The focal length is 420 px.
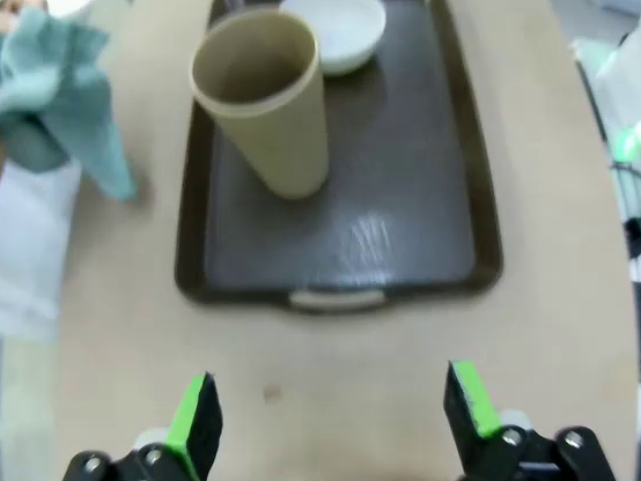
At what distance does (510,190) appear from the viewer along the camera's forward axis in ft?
1.25

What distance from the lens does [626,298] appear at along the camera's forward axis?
335mm

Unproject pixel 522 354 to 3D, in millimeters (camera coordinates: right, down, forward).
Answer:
(179, 100, 335)

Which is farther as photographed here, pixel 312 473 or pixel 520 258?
pixel 520 258

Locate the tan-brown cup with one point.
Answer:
(263, 96)

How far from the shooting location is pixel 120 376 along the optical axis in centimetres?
36.0

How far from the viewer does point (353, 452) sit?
0.32 meters

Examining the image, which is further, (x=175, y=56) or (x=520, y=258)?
(x=175, y=56)

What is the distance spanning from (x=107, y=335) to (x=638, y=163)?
2.483ft

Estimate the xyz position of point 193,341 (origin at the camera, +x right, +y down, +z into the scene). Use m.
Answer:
(-0.115, 0.093, 0.365)

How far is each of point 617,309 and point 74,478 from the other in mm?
432

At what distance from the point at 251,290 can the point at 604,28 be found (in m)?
2.04

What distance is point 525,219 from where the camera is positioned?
371 mm

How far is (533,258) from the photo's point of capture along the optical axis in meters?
0.36

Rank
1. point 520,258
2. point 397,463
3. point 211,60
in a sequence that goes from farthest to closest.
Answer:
point 520,258, point 397,463, point 211,60

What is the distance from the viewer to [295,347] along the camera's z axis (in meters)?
0.36

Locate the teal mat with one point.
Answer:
(46, 96)

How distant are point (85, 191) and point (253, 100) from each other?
241mm

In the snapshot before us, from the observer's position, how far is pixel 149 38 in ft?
1.60
